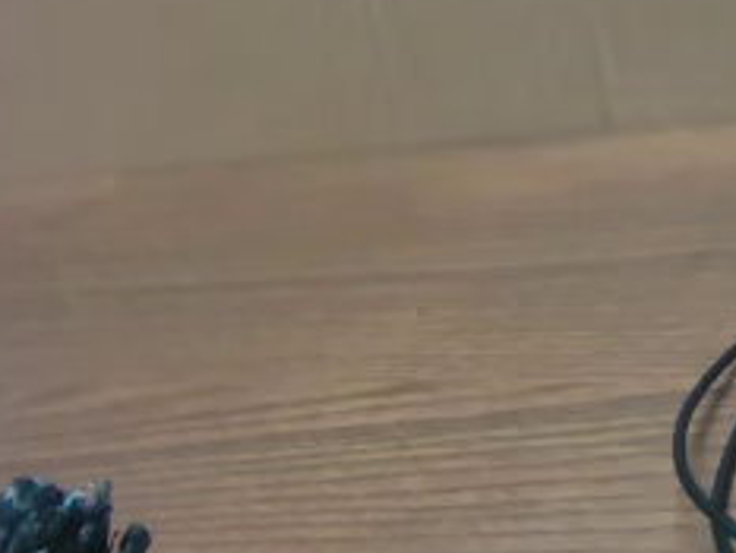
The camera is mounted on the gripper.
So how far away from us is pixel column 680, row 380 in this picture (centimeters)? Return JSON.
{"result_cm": 40.7}
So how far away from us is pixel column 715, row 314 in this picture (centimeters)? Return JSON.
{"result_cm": 43.7}
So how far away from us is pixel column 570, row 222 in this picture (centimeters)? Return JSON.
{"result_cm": 54.9}
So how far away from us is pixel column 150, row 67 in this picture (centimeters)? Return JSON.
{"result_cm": 76.7}
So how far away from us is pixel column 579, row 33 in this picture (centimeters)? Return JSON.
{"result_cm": 61.6}
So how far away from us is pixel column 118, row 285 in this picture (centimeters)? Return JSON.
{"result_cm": 64.8}
